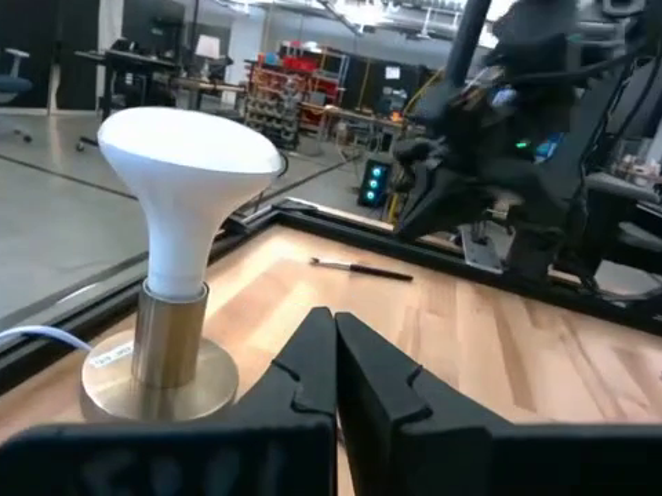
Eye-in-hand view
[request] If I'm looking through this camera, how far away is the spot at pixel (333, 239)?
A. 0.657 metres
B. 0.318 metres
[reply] A. 0.657 metres
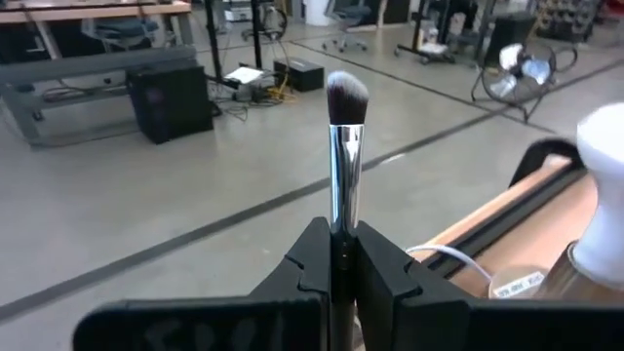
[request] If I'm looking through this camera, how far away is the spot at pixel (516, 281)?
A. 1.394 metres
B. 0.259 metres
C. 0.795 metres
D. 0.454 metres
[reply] B. 0.259 metres
